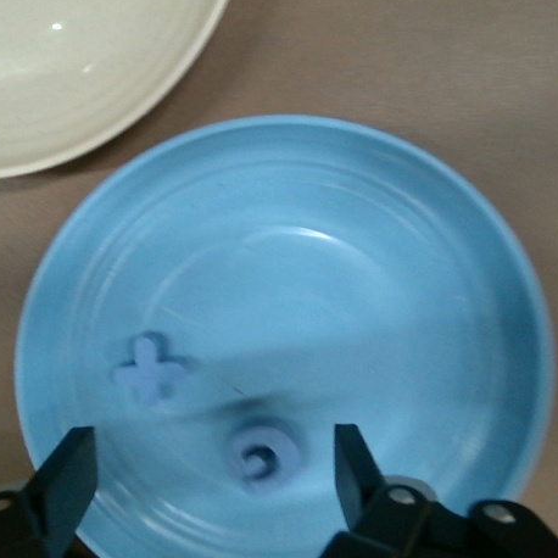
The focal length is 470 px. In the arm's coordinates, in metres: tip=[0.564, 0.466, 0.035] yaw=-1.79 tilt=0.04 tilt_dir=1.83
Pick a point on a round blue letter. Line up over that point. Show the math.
Round blue letter: pixel (263, 451)
Going straight down, the gripper lands at: (222, 396)
Offset right in the picture: about 0.017 m
Offset up in the picture: about -0.024 m
Picture right, in the arm's axes = (cos(yaw), sin(yaw)) = (cos(-1.79), sin(-1.79)) = (-0.217, -0.976)
Picture up, in the arm's axes = (-sin(yaw), cos(yaw)) = (0.976, -0.217)
Move = offset right * picture right + offset up * picture up = 0.017 * (-0.217, -0.976) + (-0.024) * (0.976, -0.217) = (-0.027, -0.011) m
Goal = tip + move = (0.564, 0.466) + (-0.027, -0.011) = (0.537, 0.455) m
Distance to move = sqrt((-0.027)^2 + (-0.011)^2) = 0.029 m
Lined up already (within 0.02 m)? 0.029 >= 0.02, so no
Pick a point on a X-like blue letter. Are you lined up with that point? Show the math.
X-like blue letter: pixel (151, 370)
Going straight down, the gripper lands at: (222, 396)
Offset right in the picture: about -0.029 m
Offset up in the picture: about 0.012 m
Picture right, in the arm's axes = (cos(yaw), sin(yaw)) = (cos(-1.79), sin(-1.79)) = (-0.217, -0.976)
Picture up, in the arm's axes = (-sin(yaw), cos(yaw)) = (0.976, -0.217)
Move = offset right * picture right + offset up * picture up = -0.029 * (-0.217, -0.976) + 0.012 * (0.976, -0.217) = (0.018, 0.026) m
Goal = tip + move = (0.564, 0.466) + (0.018, 0.026) = (0.582, 0.492) m
Distance to move = sqrt(0.018^2 + 0.026^2) = 0.032 m
Lined up (within 0.02 m)? 0.032 >= 0.02, so no
